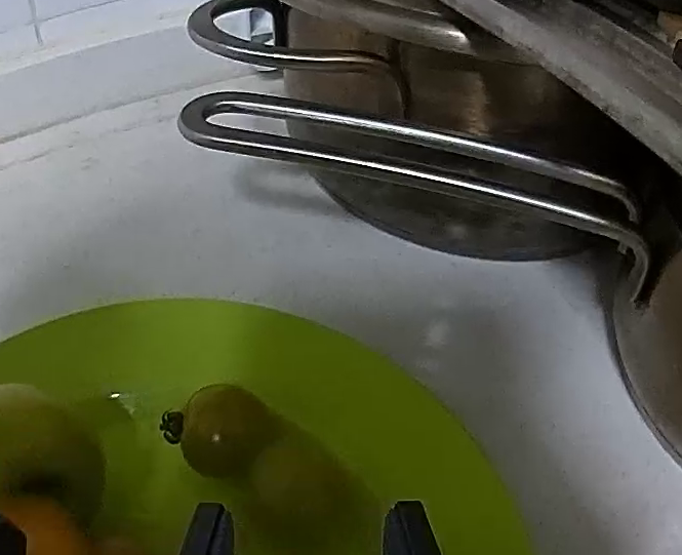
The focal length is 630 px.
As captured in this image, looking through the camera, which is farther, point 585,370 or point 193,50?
point 193,50

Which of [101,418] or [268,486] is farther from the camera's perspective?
[101,418]

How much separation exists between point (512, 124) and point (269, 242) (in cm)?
11.7

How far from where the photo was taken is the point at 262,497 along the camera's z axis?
0.174 metres

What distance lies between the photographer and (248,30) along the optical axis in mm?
343

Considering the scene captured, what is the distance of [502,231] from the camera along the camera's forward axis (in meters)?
0.256

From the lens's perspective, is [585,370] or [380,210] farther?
[380,210]

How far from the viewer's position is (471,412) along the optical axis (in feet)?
0.709

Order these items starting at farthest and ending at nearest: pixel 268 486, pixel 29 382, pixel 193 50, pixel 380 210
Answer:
pixel 193 50 → pixel 380 210 → pixel 29 382 → pixel 268 486

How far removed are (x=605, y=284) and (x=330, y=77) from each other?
147 millimetres

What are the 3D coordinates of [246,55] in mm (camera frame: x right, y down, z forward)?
(-32, -78, 209)

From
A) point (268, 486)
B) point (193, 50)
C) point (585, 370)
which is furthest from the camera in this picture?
point (193, 50)

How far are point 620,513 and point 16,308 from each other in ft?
0.817

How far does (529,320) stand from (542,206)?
0.223 ft

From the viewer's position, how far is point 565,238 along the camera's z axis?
262 mm

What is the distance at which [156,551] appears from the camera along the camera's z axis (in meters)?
0.169

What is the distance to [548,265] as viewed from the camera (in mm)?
272

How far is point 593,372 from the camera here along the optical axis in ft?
0.755

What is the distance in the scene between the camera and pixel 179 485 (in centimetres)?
18.6

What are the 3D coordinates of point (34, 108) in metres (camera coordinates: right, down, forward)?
(-0.177, -0.104, 0.332)

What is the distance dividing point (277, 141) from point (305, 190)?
0.099 m

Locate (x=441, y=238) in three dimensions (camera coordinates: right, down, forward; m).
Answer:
(0.043, -0.017, 0.266)
